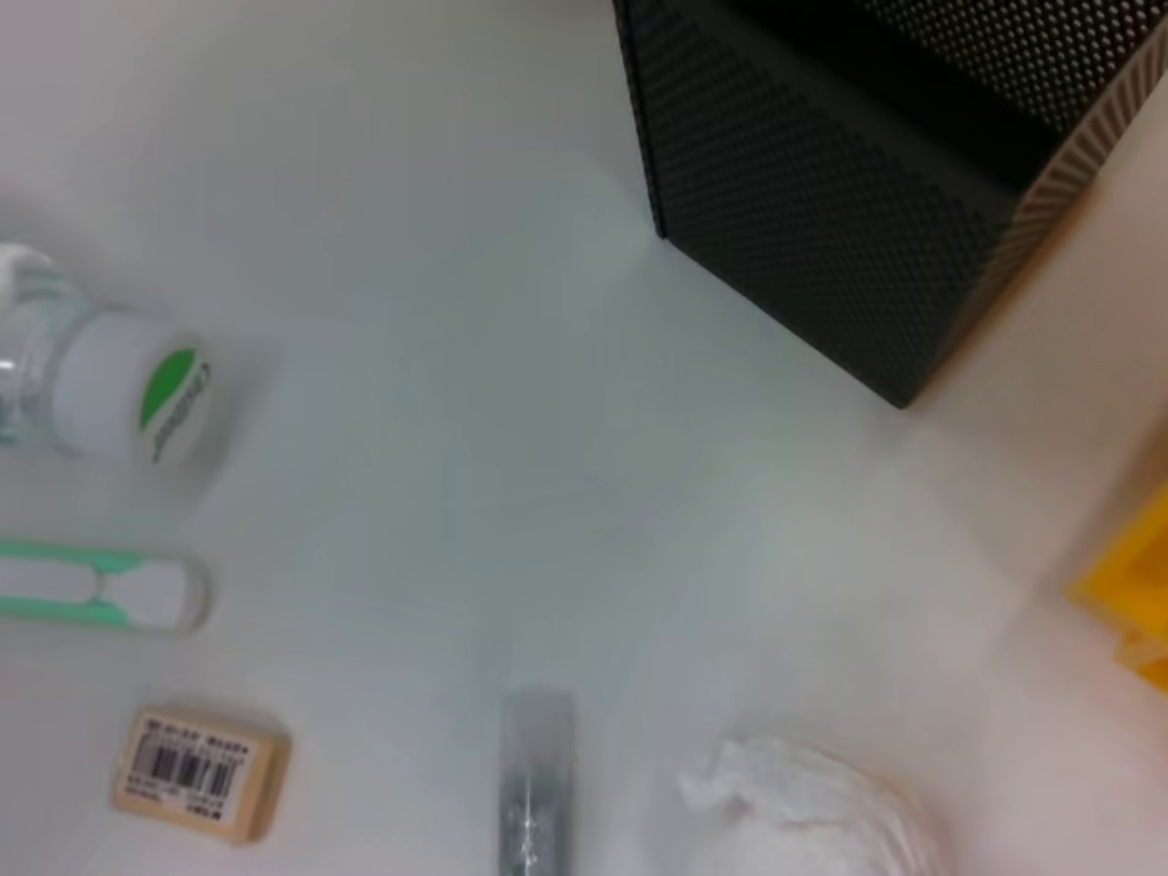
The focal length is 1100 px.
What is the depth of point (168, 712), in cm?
24.2
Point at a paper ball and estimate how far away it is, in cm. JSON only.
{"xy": [803, 803], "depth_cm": 21.8}
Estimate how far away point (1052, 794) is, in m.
0.219
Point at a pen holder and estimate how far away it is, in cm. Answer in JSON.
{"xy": [858, 203], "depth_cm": 17.4}
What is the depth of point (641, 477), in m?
0.246
